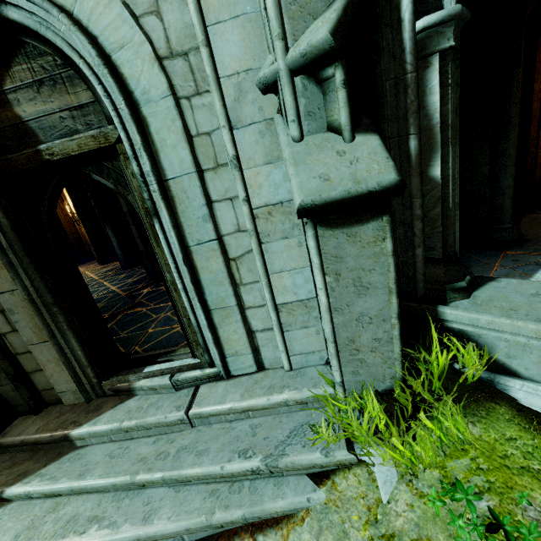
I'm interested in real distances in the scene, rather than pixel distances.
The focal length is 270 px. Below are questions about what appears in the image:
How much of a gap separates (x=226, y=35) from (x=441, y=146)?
6.19 ft

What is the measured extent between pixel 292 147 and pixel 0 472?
14.7 ft

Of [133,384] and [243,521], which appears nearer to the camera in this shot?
[243,521]

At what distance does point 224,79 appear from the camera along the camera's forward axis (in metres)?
2.18

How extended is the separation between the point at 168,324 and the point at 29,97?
3407mm

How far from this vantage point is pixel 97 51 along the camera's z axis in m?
2.11

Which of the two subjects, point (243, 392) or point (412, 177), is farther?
point (243, 392)

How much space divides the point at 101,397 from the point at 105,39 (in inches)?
150

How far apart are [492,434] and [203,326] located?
104 inches

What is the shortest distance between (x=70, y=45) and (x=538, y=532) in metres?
4.54

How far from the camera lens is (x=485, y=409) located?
212cm

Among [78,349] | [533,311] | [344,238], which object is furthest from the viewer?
[78,349]

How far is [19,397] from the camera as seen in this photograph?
3391 millimetres

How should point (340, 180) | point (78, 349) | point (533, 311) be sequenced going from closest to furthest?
point (340, 180), point (533, 311), point (78, 349)

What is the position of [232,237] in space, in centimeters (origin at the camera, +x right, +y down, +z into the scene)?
(-37, -32, 269)

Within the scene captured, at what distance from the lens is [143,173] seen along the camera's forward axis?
2500 millimetres

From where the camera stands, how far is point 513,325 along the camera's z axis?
2.04 metres

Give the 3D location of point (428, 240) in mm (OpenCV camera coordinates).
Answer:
(1459, -276, 2490)

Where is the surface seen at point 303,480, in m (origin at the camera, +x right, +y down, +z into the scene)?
(0.28, 1.79, 2.30)

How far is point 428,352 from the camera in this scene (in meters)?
2.47

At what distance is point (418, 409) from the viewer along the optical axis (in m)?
2.27

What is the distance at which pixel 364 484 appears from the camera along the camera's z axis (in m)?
2.14

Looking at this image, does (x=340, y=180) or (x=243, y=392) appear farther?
(x=243, y=392)
